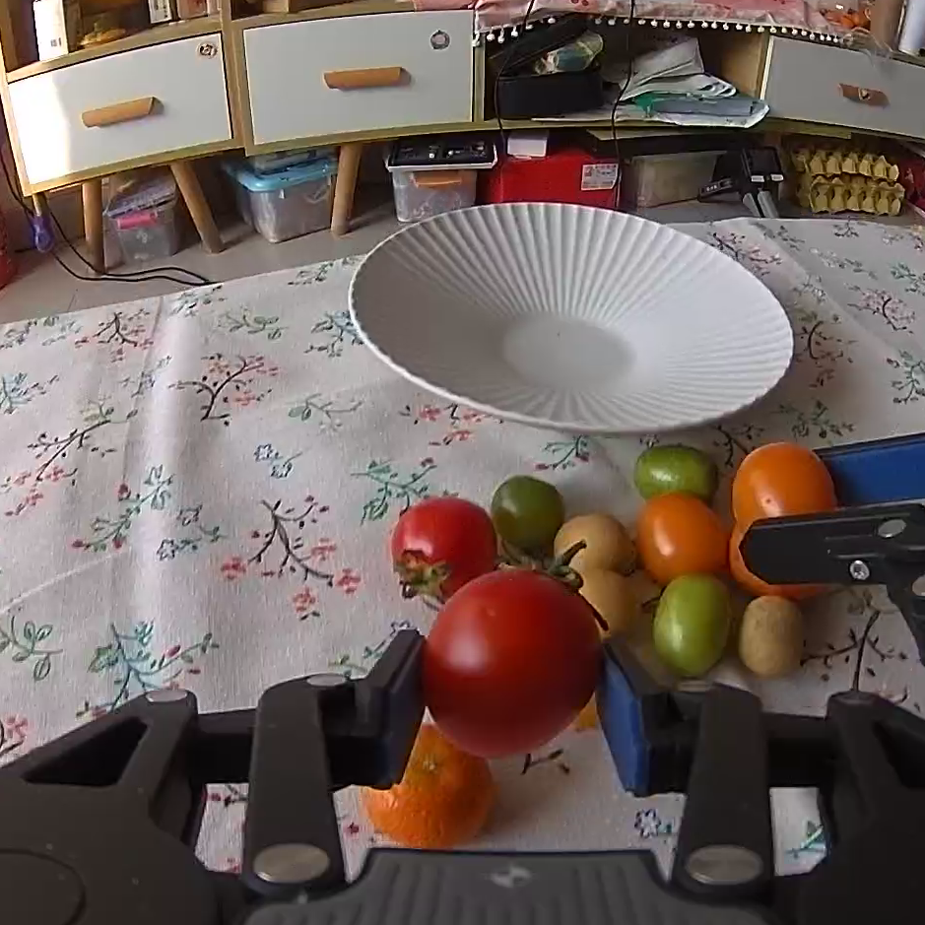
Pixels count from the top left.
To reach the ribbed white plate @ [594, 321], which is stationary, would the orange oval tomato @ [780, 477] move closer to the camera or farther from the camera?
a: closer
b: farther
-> b: farther
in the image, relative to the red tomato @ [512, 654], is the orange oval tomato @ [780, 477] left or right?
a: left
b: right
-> b: right
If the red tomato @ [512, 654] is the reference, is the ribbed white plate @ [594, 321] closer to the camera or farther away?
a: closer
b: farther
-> b: farther
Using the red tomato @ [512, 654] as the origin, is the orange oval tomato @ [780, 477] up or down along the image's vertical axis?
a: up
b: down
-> a: up
